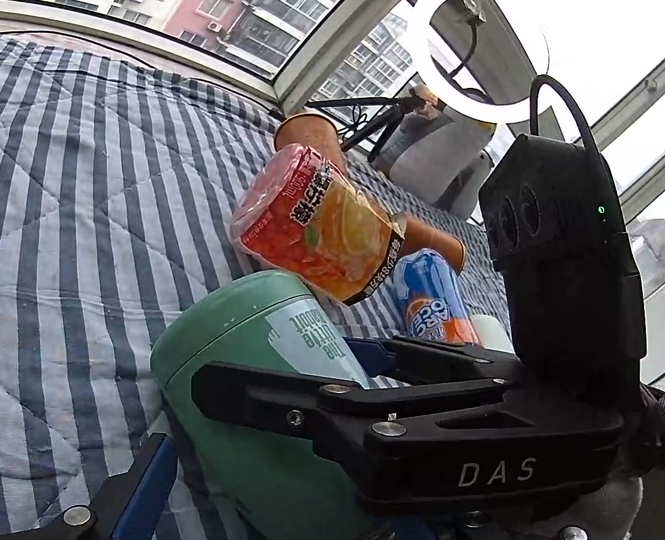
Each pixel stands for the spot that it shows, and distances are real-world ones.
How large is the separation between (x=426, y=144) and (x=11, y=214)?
72.8 cm

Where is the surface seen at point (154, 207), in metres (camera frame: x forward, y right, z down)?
(0.232, -0.116, -0.046)

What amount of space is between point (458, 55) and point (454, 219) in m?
0.384

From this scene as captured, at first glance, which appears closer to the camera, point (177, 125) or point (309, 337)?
point (309, 337)

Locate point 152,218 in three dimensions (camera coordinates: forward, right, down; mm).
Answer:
(224, -113, -37)

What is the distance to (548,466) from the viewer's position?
0.240ft

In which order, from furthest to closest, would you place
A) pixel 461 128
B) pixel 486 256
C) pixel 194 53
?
pixel 486 256 → pixel 461 128 → pixel 194 53

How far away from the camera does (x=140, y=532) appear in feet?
0.219

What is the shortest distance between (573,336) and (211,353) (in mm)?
122

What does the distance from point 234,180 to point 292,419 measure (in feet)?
0.881

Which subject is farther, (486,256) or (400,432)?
(486,256)

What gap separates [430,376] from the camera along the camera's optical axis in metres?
0.165

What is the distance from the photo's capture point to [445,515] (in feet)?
0.242

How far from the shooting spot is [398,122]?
0.670m

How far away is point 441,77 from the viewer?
0.565m

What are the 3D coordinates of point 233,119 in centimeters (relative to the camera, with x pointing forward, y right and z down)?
(41.6, -10.9, -18.2)

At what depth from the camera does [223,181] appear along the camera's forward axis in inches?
12.26

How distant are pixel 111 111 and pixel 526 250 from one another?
12.92 inches

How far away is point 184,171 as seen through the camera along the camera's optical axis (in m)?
0.283

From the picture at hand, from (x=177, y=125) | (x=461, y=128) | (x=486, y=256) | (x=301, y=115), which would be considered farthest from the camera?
(x=486, y=256)

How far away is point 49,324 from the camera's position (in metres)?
0.132

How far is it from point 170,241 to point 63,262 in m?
0.074
